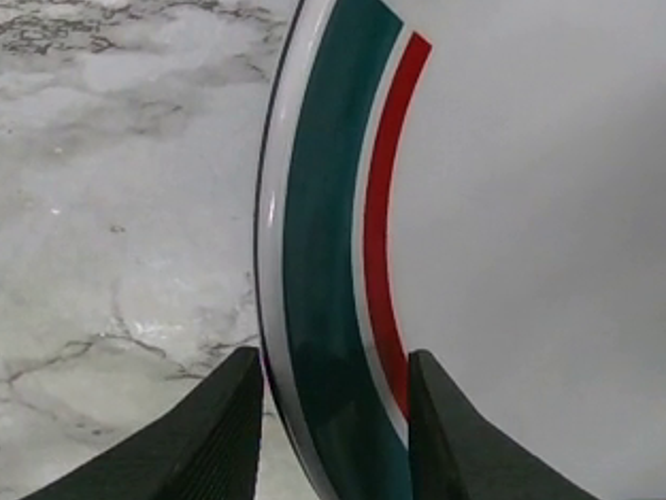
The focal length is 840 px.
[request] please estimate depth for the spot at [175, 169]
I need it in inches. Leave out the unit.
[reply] 9.1
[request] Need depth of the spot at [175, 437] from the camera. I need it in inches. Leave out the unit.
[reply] 4.0
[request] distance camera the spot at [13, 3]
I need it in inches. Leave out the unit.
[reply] 8.6
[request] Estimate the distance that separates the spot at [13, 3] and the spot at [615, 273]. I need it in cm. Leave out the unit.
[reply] 16.6
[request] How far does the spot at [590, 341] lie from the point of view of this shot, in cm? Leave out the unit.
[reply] 19.8
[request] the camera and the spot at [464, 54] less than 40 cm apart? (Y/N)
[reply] Y
